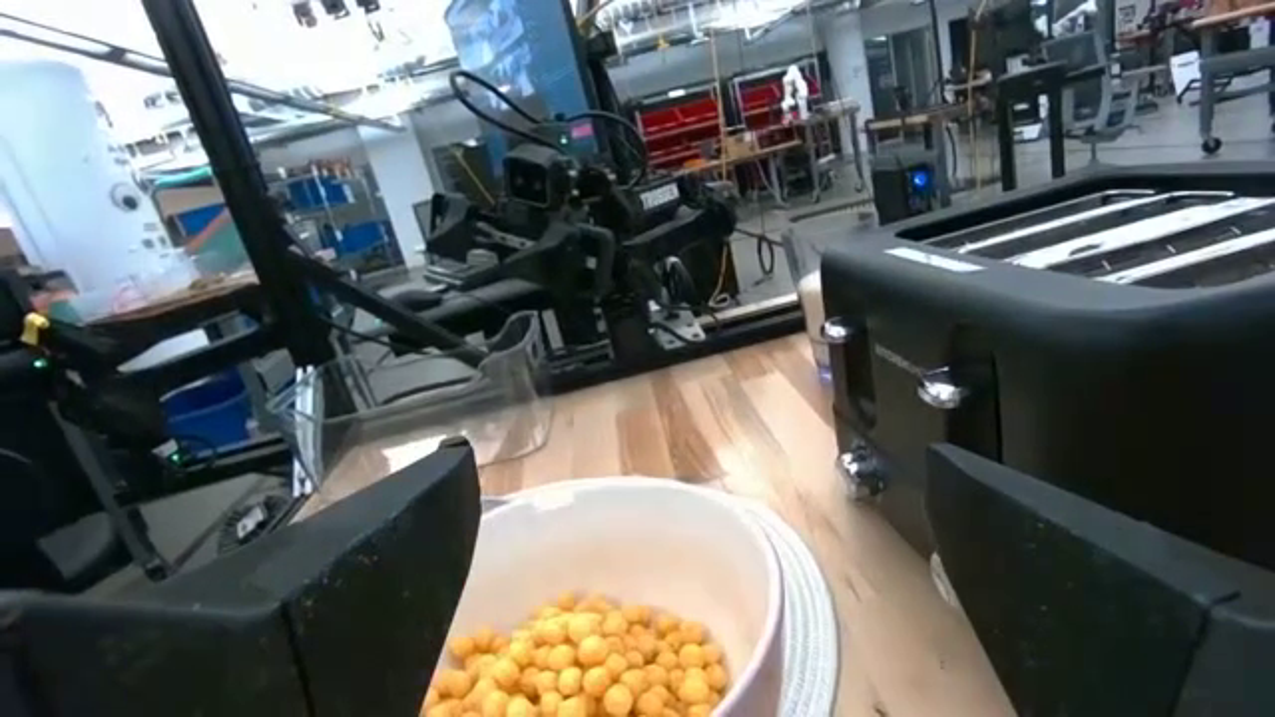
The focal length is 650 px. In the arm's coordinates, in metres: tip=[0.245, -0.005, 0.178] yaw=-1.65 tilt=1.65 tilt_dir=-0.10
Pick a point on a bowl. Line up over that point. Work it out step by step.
Bowl: pixel (644, 540)
Where the gripper would land: below the picture
Gap right in the picture ≈ -0.042 m
Gap up in the picture ≈ 0.189 m
Picture right, in the arm's axes = (cos(yaw), sin(yaw)) = (cos(-1.65), sin(-1.65)) = (-0.079, -0.997)
Picture up, in the arm's axes = (-sin(yaw), cos(yaw)) = (0.997, -0.079)
Move = gap right × picture right + gap up × picture up = -0.042 × (-0.079, -0.997) + 0.189 × (0.997, -0.079) = (0.192, 0.027) m
Target = tip + move = (0.245, -0.005) + (0.192, 0.027) = (0.437, 0.022) m
Length of the move = √(0.192² + 0.027²) = 0.194 m
Already lined up (within 0.02 m)? 0.194 ≥ 0.02, so no
